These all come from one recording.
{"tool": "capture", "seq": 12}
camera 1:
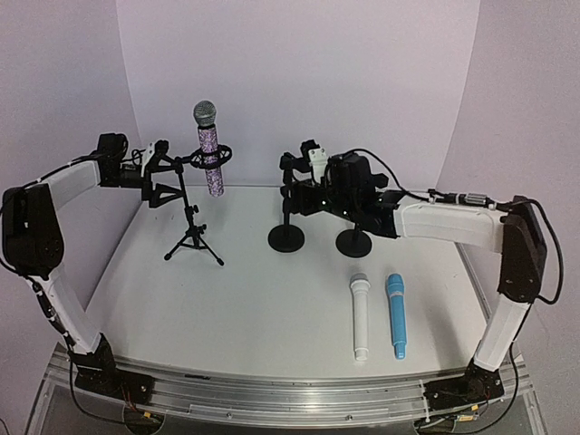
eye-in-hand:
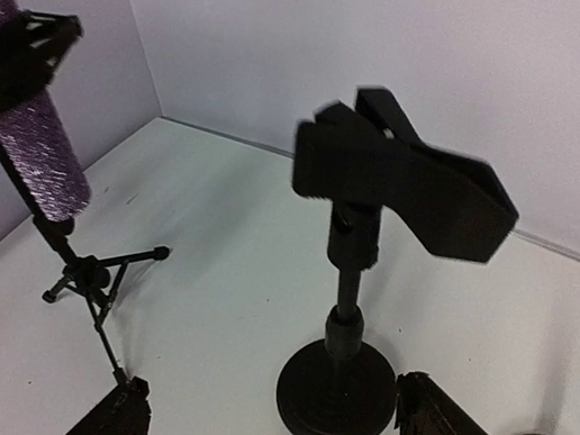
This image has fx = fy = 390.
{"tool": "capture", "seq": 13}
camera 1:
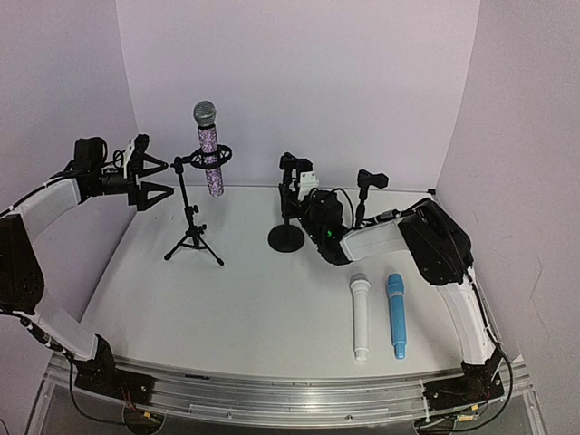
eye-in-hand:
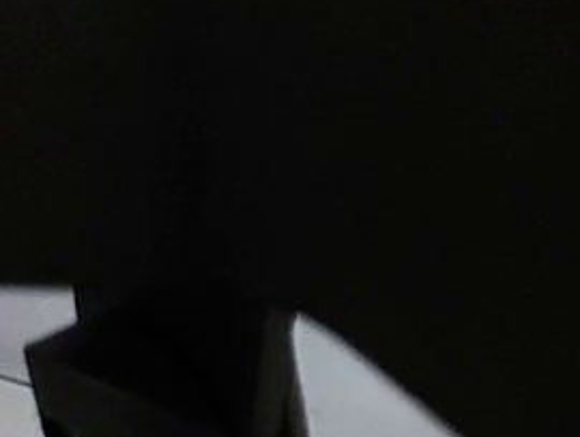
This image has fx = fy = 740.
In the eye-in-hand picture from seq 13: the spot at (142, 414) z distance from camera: 1.9 inches.
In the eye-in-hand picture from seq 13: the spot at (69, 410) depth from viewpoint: 2.0 inches.
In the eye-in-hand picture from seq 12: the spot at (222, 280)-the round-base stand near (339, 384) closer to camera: The round-base stand near (339, 384).
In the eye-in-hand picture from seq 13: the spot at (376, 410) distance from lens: 17.0 inches.
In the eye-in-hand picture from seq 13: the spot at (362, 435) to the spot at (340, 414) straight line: 0.7 inches.
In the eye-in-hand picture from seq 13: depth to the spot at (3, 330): 23.2 inches.
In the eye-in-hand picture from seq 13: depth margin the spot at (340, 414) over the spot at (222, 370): 15.5 inches.
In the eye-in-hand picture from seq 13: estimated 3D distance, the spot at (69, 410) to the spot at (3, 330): 23.3 inches.
